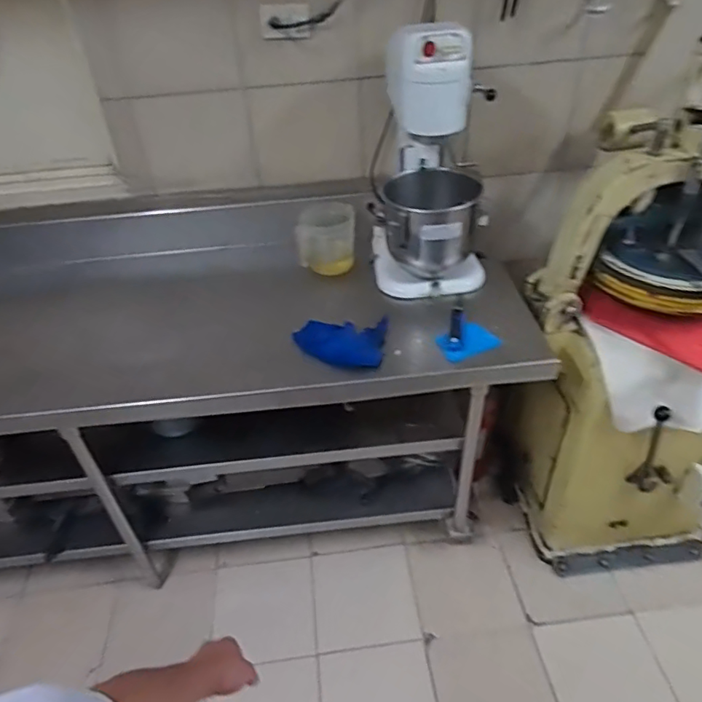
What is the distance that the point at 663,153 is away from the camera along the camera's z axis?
1137mm

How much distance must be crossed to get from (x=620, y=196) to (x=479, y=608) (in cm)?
115.9

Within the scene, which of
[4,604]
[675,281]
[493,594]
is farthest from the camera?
[4,604]

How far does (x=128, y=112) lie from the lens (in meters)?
1.39

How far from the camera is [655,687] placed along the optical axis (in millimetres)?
1375

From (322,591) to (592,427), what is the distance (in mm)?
910

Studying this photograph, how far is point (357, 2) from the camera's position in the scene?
1286mm

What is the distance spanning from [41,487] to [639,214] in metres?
1.66

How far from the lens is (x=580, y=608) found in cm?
154.3

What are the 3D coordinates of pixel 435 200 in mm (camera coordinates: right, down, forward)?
(212, -376, 1354)

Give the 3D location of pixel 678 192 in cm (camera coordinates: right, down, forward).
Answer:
(70.3, -34.0, 116.4)

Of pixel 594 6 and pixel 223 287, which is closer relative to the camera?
pixel 594 6

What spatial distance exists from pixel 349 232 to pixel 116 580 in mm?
1285

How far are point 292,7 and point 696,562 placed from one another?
1887 millimetres

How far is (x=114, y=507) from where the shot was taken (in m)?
1.49

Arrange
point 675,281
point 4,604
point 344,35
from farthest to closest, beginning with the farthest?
point 4,604 > point 344,35 > point 675,281

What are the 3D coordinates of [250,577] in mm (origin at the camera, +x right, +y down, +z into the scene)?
(-314, 705, 1688)

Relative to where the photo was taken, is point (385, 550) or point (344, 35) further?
point (385, 550)

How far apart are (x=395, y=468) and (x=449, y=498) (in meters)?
0.23

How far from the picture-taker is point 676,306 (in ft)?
3.86

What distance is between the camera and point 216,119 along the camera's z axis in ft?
4.78

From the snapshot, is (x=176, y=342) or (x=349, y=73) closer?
(x=349, y=73)

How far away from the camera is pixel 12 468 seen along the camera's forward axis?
1433 millimetres
